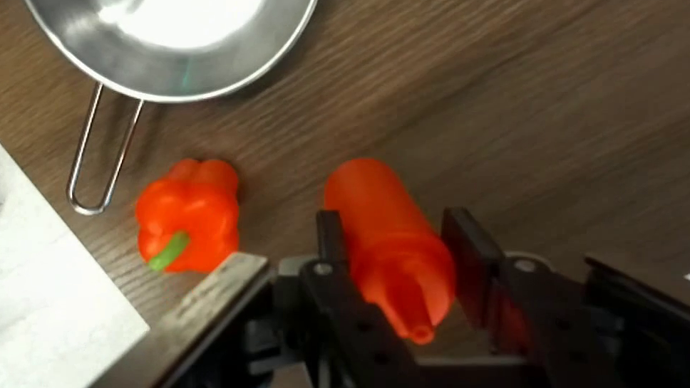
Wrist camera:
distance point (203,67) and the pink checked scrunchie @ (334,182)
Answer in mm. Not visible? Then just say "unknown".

unknown

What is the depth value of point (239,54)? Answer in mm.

247 millimeters or so.

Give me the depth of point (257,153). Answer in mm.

Around 278 millimeters.

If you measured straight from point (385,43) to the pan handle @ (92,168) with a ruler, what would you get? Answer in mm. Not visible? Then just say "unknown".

Somewhere around 170 millimeters.

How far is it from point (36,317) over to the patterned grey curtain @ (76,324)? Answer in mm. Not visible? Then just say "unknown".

unknown

